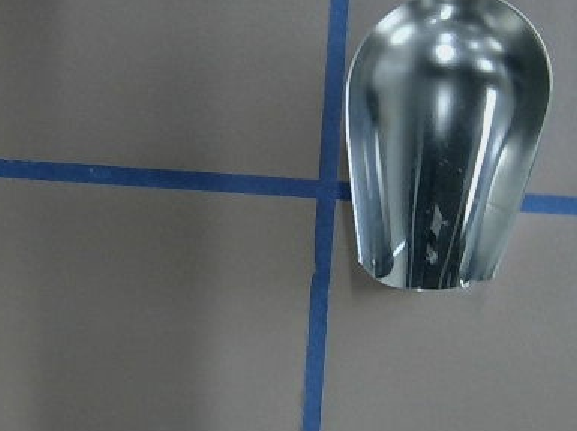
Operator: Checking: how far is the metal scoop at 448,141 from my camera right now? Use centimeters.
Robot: It's about 34.0 cm away.
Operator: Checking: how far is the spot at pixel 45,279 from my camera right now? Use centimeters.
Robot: The spot at pixel 45,279 sits about 36.6 cm away.
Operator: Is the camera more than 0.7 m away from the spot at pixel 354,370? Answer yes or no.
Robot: no
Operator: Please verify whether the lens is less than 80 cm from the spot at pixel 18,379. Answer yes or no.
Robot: yes
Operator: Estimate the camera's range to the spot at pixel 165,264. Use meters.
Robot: About 0.368 m from the camera.
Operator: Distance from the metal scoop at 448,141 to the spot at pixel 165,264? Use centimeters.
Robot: Around 15.9 cm.
